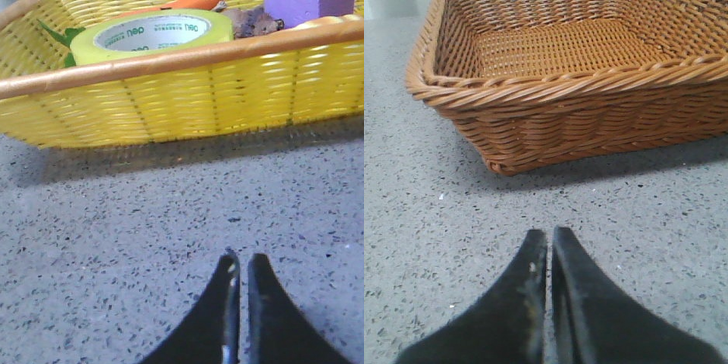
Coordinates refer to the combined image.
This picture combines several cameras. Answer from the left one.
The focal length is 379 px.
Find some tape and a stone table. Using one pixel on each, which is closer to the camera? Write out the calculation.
Tape: pixel (152, 34), depth ~ 30.4 cm
Stone table: pixel (221, 202), depth ~ 20.3 cm
Comparison: 20.3 < 30.4
Answer: stone table
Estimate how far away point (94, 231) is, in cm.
19.6
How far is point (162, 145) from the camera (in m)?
0.254
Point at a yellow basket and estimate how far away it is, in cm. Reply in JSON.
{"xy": [243, 89], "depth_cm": 21.0}
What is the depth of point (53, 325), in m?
0.154
